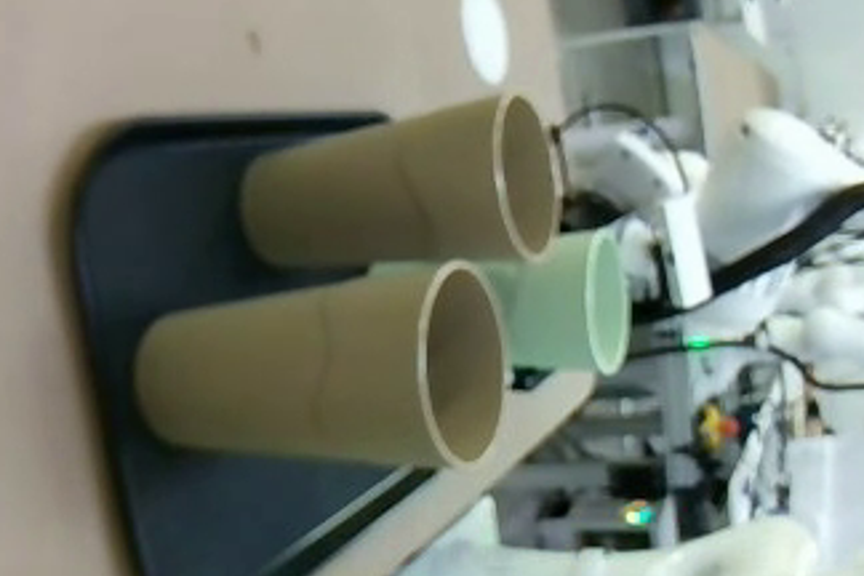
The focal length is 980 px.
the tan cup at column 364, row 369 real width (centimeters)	7
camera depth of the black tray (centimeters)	50
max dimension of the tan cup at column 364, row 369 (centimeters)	17
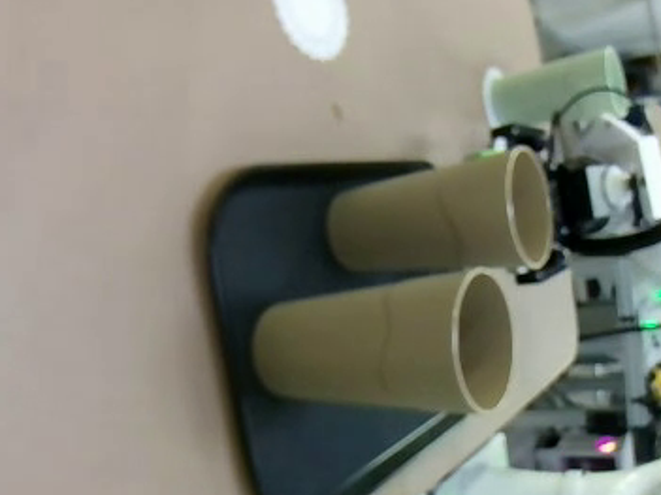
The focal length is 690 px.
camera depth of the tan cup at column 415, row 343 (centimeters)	37
